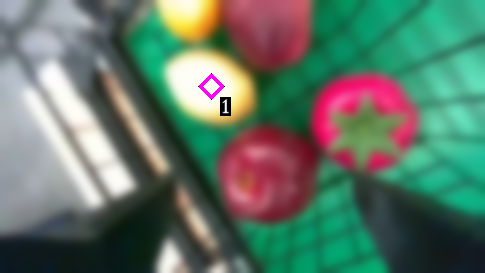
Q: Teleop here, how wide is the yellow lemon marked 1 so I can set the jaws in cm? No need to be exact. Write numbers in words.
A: seven centimetres
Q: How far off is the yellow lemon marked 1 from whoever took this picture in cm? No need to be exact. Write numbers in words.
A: nineteen centimetres
